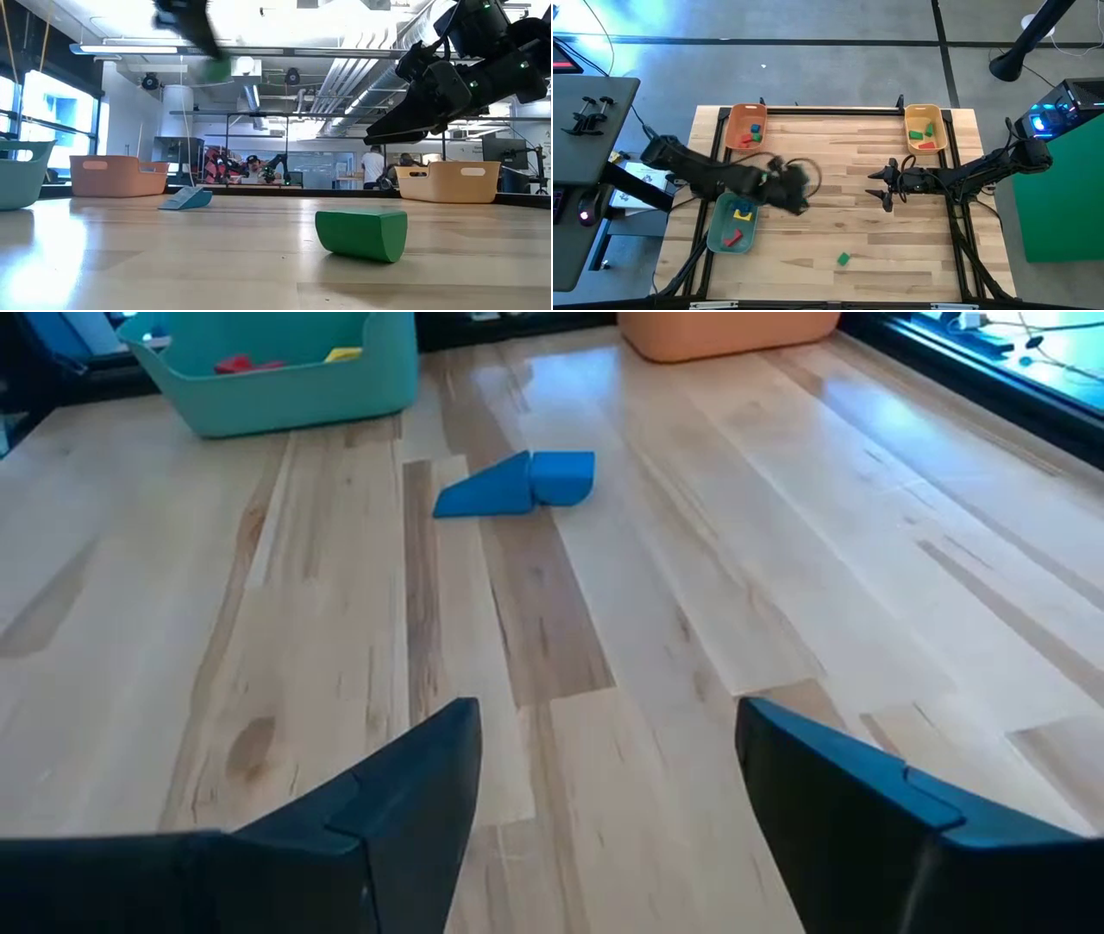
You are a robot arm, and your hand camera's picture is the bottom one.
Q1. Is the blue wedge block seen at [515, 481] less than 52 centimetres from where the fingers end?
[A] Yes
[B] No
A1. [A]

